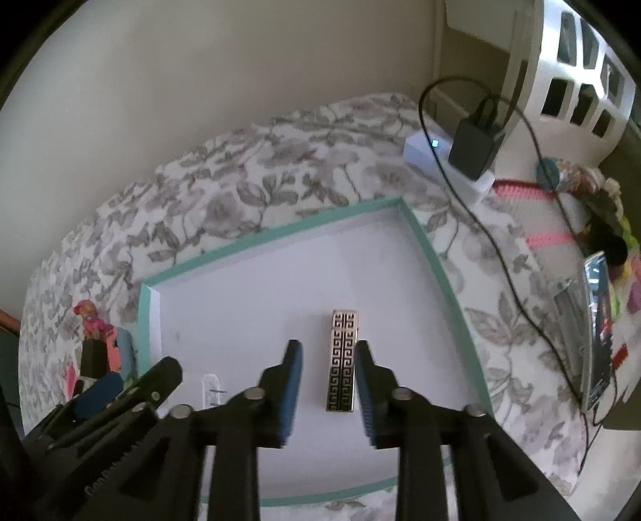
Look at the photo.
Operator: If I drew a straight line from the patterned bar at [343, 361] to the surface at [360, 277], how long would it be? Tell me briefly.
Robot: Approximately 7.8 cm.
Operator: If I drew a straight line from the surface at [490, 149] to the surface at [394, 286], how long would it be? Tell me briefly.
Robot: Approximately 16.8 cm.
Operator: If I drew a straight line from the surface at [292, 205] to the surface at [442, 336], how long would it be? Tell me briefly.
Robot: Approximately 20.5 cm.
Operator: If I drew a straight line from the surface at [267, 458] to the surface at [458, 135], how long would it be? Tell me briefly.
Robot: Approximately 35.1 cm.
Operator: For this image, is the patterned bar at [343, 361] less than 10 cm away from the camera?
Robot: nope
